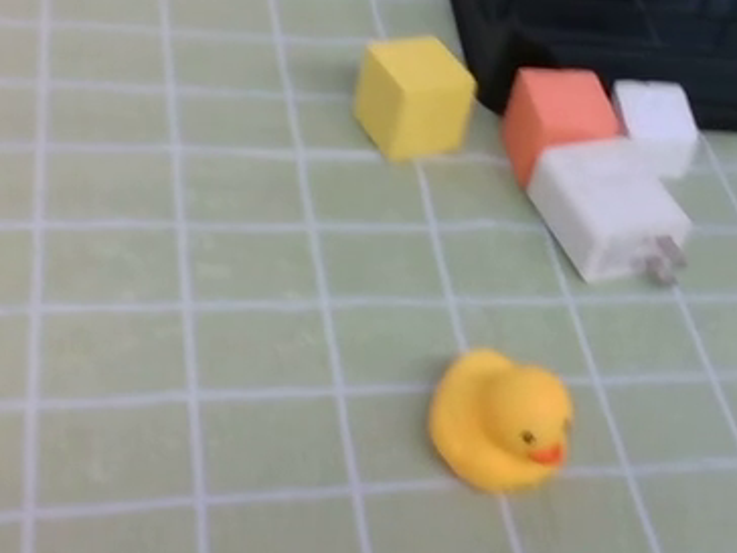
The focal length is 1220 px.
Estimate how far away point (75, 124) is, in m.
0.47
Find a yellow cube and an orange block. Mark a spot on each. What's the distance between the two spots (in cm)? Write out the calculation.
Yellow cube: at (416, 92), depth ≈ 48.4 cm
Orange block: at (555, 106), depth ≈ 50.2 cm
Difference across the image ≈ 5.6 cm
Depth difference = 50.2 − 48.4 = 1.8 cm
Straight-line distance = √(difference across the image² + depth difference²) = √(5.6² + 1.8²) = 5.9 cm
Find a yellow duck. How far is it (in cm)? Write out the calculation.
Location: (501, 420)
Edges: (434, 400), (565, 449)
Span in pixels = √((565 − 434)² + (449 − 400)²) = 140 px
Real span ≈ 4.8 cm
Depth = focal length × real span / span in pixels = 1220 × 4.8 / 140 = 41.8 cm
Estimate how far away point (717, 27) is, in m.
0.61
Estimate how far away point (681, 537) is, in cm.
40.7
